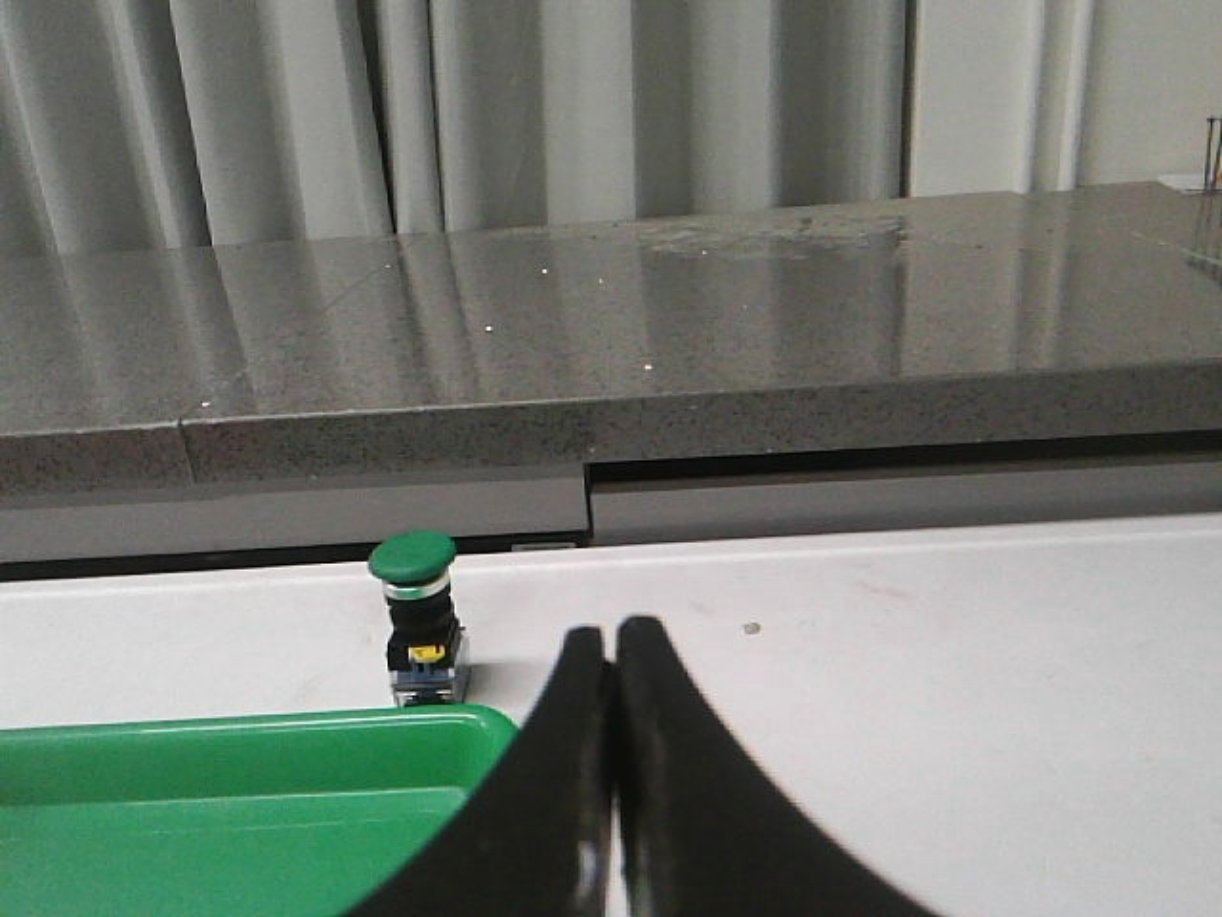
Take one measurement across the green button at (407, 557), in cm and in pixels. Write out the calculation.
True size ≈ 3.7 cm
Endpoints: (369, 557), (453, 557)
Size in pixels = 453 − 369 = 84 px
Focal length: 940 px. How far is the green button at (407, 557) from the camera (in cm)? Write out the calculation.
Depth = focal length × true size / size in pixels = 940 × 3.7 / 84 = 41.4 cm
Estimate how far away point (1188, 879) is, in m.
0.32
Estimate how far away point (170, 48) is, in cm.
107.3
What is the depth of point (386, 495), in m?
0.56
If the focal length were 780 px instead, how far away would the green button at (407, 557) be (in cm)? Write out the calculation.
Depth = focal length × true size / size in pixels = 780 × 3.7 / 84 = 34.4 cm
